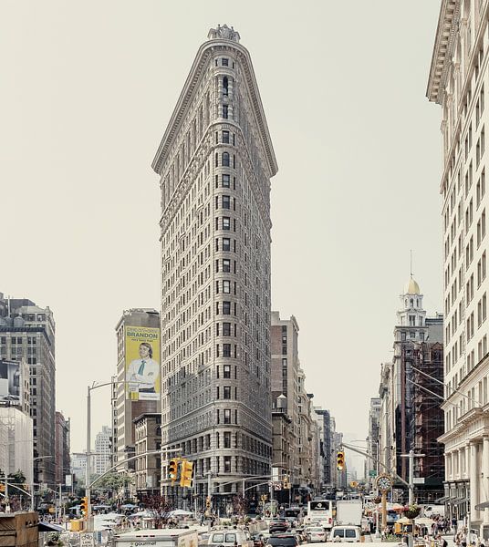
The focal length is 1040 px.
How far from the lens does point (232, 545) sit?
171ft

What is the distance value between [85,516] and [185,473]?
7048 millimetres

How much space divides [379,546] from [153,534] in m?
15.1

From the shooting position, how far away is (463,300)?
252 feet

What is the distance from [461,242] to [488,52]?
66.8ft

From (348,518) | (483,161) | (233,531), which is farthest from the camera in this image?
(348,518)

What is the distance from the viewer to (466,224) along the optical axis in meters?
75.1

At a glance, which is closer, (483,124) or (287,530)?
(483,124)

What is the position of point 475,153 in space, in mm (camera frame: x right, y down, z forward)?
(15496, -8038, 69438)

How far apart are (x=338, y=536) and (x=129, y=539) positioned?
25.5 metres

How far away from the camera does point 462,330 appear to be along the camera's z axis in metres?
79.3

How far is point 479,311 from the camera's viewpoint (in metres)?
67.6

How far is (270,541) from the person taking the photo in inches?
2192

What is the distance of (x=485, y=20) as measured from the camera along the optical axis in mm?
64000

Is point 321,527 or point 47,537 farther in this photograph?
point 321,527

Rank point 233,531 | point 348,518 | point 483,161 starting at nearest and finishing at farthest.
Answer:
point 233,531 < point 483,161 < point 348,518

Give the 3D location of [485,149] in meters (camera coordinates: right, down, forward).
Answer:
(14.71, -7.54, 63.19)

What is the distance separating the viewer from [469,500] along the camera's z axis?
71688mm

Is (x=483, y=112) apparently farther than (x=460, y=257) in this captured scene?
No

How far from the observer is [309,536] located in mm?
68125

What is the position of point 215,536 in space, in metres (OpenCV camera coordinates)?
(-1.47, 13.48, 53.06)

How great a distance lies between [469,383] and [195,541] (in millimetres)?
35938

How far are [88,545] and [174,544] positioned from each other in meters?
19.0
